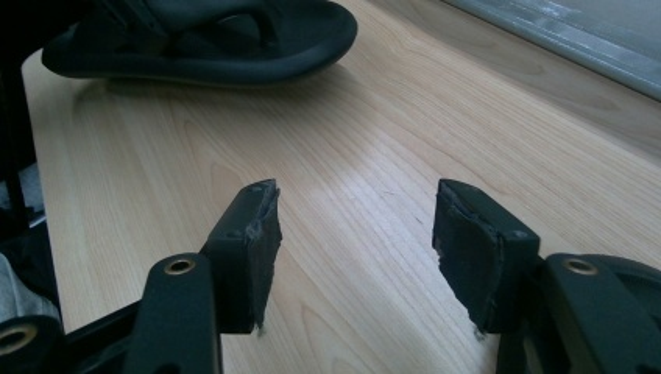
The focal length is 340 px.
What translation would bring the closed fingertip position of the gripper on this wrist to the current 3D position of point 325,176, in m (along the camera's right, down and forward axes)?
(-0.012, -0.015, 0.111)

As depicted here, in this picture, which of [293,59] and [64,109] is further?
[64,109]

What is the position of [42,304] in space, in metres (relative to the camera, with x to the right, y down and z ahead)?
(-0.189, 0.078, 0.222)

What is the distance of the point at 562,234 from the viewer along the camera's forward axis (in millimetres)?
174

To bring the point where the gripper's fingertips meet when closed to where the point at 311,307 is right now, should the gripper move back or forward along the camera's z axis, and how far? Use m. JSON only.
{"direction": "forward", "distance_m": 0.069}

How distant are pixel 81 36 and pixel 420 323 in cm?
33.5

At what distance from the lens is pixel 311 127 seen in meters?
0.248

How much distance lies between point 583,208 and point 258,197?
178 mm

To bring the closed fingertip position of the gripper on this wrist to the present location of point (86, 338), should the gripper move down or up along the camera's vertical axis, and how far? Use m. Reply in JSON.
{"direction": "down", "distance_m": 0.020}

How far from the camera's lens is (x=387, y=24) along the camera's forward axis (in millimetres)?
294

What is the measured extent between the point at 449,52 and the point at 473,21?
42mm

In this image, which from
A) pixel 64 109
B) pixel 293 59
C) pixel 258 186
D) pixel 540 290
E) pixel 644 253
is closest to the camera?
pixel 540 290

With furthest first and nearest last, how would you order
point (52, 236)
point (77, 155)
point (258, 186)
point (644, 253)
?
point (77, 155)
point (52, 236)
point (644, 253)
point (258, 186)

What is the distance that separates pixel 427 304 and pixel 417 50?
7.71 inches

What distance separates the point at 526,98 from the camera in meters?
0.224

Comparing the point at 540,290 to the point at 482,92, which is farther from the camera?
the point at 482,92

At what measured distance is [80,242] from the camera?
23.8 cm

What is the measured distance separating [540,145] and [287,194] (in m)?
0.159

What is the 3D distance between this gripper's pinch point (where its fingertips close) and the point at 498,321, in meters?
0.052

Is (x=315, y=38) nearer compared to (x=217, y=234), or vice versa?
(x=217, y=234)

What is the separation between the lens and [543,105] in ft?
0.715

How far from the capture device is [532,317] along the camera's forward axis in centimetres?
6.9

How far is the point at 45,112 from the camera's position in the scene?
0.331m

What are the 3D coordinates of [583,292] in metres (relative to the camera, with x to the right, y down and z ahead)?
(0.045, 0.019, 0.060)

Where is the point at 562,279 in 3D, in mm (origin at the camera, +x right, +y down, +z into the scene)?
(43, 17, 63)

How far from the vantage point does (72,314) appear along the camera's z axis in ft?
0.687

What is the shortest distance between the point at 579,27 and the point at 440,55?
0.097 metres
